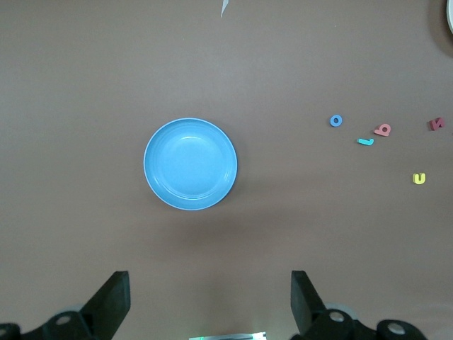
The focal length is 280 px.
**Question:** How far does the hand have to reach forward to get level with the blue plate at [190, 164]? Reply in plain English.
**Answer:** Moving straight along its axis, the tool tip reaches the level of the blue plate at [190, 164] after 43.7 centimetres.

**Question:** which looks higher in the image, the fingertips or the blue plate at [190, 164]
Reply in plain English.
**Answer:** The blue plate at [190, 164] is higher in the image.

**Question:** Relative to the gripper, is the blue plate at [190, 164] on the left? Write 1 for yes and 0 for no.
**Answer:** 1

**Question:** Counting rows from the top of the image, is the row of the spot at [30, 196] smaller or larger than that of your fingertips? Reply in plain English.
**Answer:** The row number is smaller for the spot at [30, 196].

